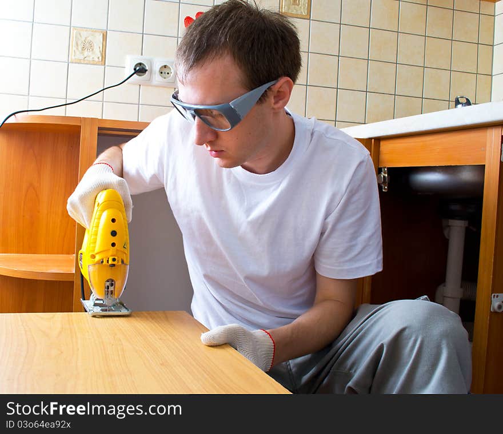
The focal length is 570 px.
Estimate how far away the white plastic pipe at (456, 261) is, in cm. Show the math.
Opposite edges: (457, 219), (451, 310)
Physical size ≈ 29.1 cm
Apparent size = √((457 - 451)² + (310 - 219)²) = 91 px
Distance = focal length × physical size / apparent size = 570 × 29.1 / 91 = 182.3 cm
